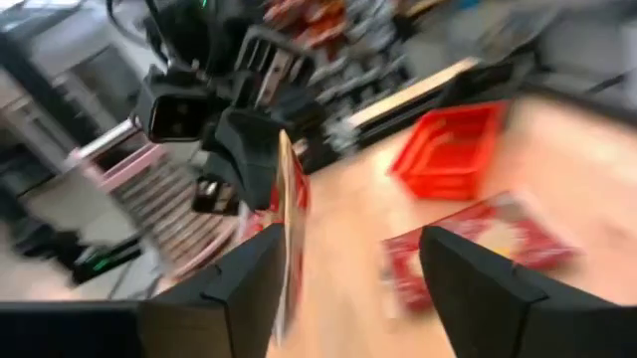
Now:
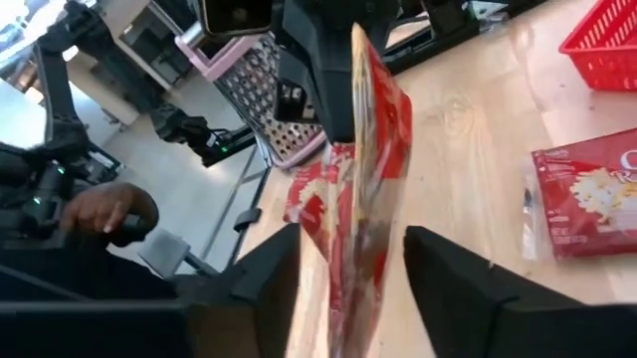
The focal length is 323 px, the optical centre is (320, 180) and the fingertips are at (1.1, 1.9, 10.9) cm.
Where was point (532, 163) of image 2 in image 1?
[383, 249]
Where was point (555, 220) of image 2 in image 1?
[402, 285]
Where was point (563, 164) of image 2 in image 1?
[403, 246]
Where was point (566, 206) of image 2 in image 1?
[409, 274]
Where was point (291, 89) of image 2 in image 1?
[206, 186]
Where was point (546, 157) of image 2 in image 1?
[392, 243]
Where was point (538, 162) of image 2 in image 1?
[387, 247]
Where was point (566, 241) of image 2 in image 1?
[412, 299]
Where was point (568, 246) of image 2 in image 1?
[414, 302]
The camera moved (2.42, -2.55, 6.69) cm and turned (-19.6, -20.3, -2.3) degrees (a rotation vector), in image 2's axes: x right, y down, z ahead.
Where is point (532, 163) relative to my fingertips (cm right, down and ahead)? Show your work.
Match in image 1: (383, 249)
Lens distortion: small
Corrected for the turn = (383, 249) rotated by (19.6, 20.3, 2.3) degrees = (514, 143)
Shift in y = 143 − 163 = -20 px
Pixels from centre = 143 − 180 = -37 px
Depth = (focal length × move down − pixels from centre × move ahead) / shift = (323 × (-2.55) − (-37) × 6.69) / (-20) = (-823.65 − (-247.53)) / (-20) = -576.12 / (-20) = 28.8 cm
Right of the camera ≈ 19.2 cm
Down from the camera ≈ -1.5 cm
From the fingertips = (right, down, depth) − fingertips = (19.2, -1.5, 28.8) − (1.1, 1.9, 10.9) = (18.1, -3.4, 17.9) cm
Between the fingers? no
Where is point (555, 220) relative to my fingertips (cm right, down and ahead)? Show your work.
Match in image 1: (402, 285)
Lens distortion: small
Corrected for the turn = (402, 285) rotated by (19.6, 20.3, 2.3) degrees = (531, 183)
Shift in y = 183 − 220 = -37 px
Pixels from centre = 183 − 180 = 3 px
Depth = (focal length × move down − pixels from centre × move ahead) / shift = (323 × (-2.55) − 3 × 6.69) / (-37) = (-823.65 − 20.07) / (-37) = -843.72 / (-37) = 22.8 cm
Right of the camera ≈ 16.8 cm
Down from the camera ≈ 2.9 cm
From the fingertips = (right, down, depth) − fingertips = (16.8, 2.9, 22.8) − (1.1, 1.9, 10.9) = (15.7, 1.0, 11.9) cm
Between the fingers? no
